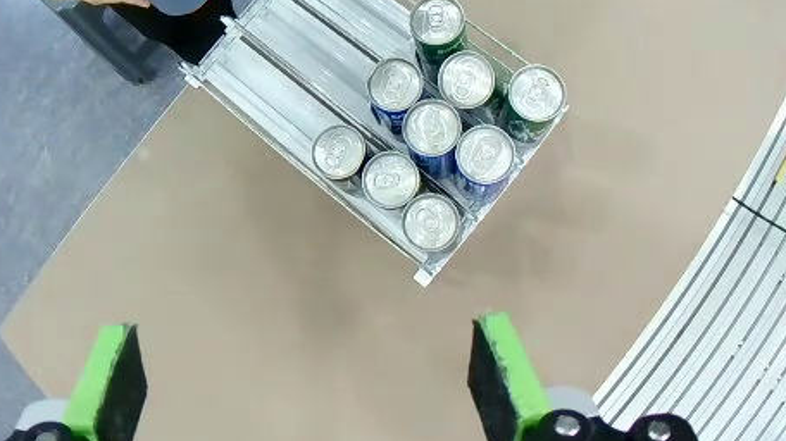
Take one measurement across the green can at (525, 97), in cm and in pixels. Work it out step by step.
Physical span ≈ 5.2 cm
Edge pixels: (508, 84), (554, 121)
Span in pixels = √((554 − 508)² + (121 − 84)²) = 59 px
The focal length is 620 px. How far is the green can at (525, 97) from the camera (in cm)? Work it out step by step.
Depth = focal length × physical span ÷ span in pixels = 620 × 5.2 ÷ 59 = 54.6 cm
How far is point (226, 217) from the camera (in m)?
0.709
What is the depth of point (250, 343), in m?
0.671
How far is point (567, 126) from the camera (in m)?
0.641
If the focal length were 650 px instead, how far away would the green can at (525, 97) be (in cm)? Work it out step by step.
Depth = focal length × physical span ÷ span in pixels = 650 × 5.2 ÷ 59 = 57.3 cm
